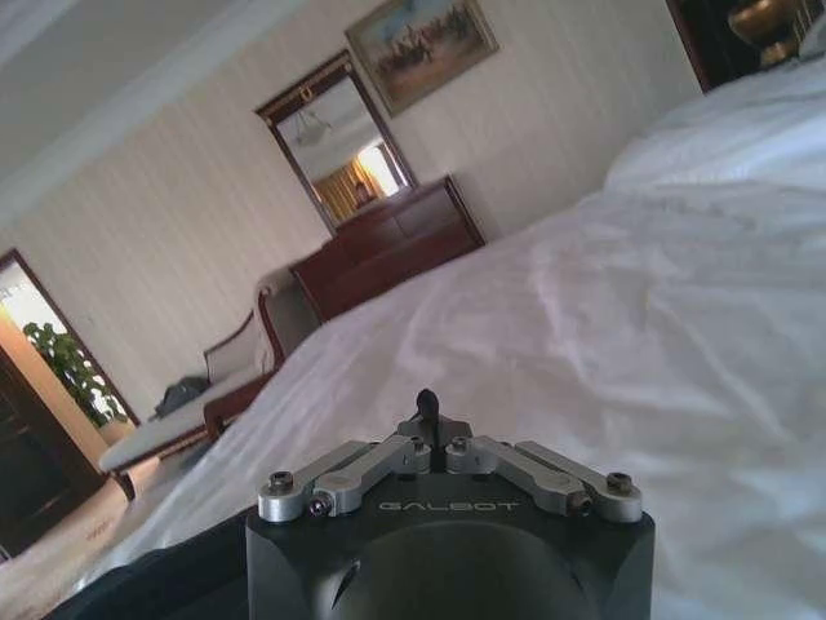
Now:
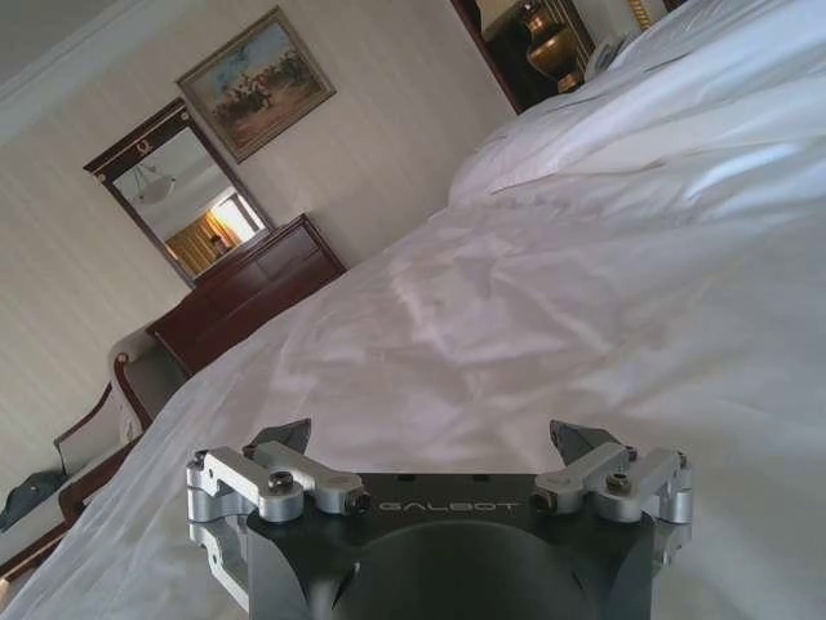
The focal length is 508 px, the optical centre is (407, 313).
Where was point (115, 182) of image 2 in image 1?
[278, 125]
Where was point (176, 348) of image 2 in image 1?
[312, 289]
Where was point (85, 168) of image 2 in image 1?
[256, 112]
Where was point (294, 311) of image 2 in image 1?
[427, 281]
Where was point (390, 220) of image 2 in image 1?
[534, 190]
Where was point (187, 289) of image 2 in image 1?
[328, 235]
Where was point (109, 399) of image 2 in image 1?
[250, 325]
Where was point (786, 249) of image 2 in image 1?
out of view
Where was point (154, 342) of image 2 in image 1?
[293, 280]
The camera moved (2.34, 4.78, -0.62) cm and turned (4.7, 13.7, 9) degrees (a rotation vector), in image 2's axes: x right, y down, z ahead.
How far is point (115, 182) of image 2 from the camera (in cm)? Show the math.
Match in image 1: (278, 125)
Lens distortion: small
Without the rotation = (278, 125) rotated by (-4.7, -13.7, -9) degrees = (115, 188)
Shift in y = 188 - 182 = 6 px, too small to triangulate
Depth by eye ≈ 318.3 cm
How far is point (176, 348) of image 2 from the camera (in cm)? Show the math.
Match in image 1: (312, 289)
Lens distortion: small
Without the rotation = (312, 289) rotated by (-4.7, -13.7, -9) degrees = (179, 357)
Shift in y = 357 - 348 = 9 px, too small to triangulate
Depth by eye ≈ 303.5 cm
